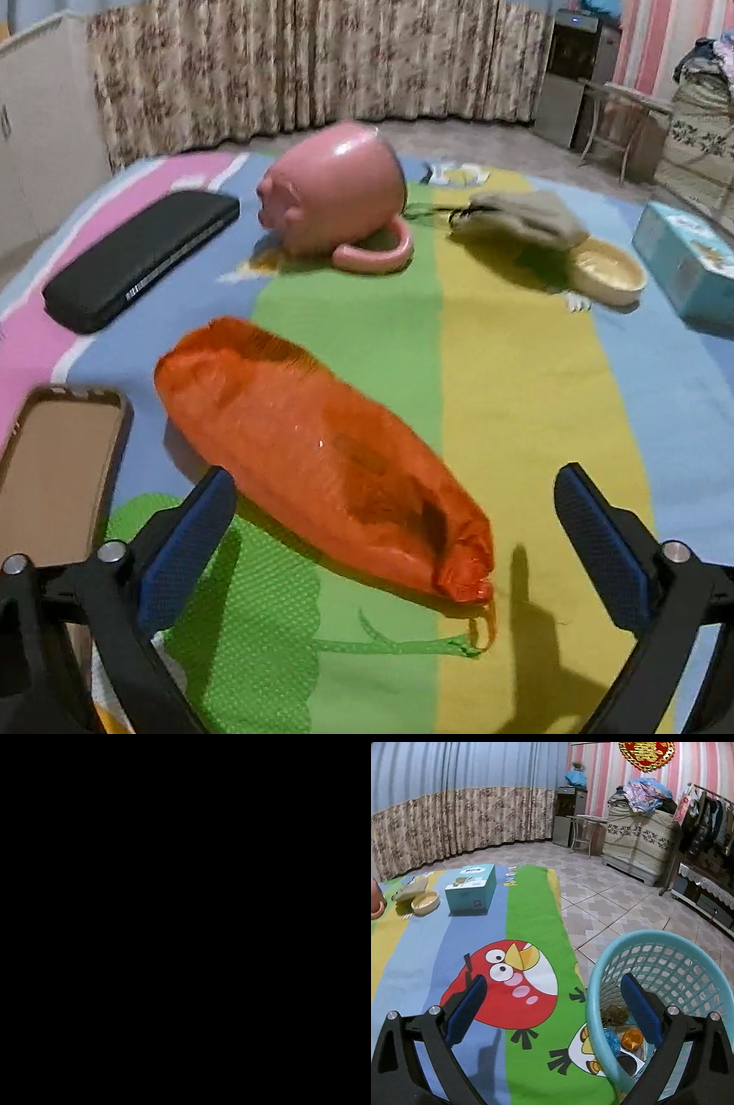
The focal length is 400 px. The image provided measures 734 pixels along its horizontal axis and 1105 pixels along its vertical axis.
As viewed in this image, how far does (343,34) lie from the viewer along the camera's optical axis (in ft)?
5.328

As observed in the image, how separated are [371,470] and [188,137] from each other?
2249mm

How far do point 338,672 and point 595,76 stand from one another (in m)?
2.954

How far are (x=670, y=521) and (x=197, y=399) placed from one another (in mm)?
206

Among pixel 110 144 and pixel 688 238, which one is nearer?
pixel 688 238

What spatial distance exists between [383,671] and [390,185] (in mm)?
238

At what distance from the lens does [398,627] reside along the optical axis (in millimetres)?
109

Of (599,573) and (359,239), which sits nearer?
(599,573)

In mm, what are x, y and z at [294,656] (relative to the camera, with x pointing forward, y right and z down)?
(101, -25, 93)

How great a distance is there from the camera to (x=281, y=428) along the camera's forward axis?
0.149 meters

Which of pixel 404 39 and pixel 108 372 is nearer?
pixel 108 372

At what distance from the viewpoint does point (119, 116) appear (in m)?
1.399

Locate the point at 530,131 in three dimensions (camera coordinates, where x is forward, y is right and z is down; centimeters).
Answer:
(235.5, 117.1, -172.0)

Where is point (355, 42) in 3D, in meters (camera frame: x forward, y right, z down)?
(1.685, -0.098, -1.819)

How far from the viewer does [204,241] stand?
0.839 feet

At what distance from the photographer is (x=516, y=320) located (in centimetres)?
20.8

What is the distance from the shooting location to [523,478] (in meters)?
0.147

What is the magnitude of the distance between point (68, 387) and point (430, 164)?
353 mm

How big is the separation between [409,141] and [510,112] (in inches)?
42.60

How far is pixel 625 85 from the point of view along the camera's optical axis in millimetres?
1729

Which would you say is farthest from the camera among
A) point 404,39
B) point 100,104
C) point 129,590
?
point 404,39

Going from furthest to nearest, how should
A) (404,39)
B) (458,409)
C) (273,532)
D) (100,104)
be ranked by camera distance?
(404,39) > (100,104) > (458,409) > (273,532)

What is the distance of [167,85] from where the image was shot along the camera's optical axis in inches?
56.82
